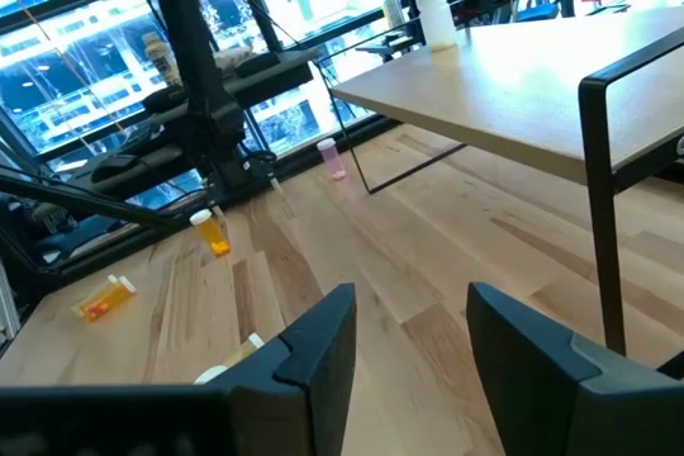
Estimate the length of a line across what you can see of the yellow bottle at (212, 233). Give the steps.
Actual size ≈ 6.7 cm
Edges: (198, 213), (227, 254)
Apparent size = √((227 − 198)² + (254 − 213)²) = 50 px
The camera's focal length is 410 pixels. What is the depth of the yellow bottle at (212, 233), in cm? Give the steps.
Distance = focal length × actual size / apparent size = 410 × 6.7 / 50 = 54.9 cm
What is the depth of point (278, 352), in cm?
6.7
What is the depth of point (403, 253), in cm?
40.6
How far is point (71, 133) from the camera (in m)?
3.072
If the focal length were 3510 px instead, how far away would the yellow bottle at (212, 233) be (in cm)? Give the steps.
Distance = focal length × actual size / apparent size = 3510 × 6.7 / 50 = 470.3 cm
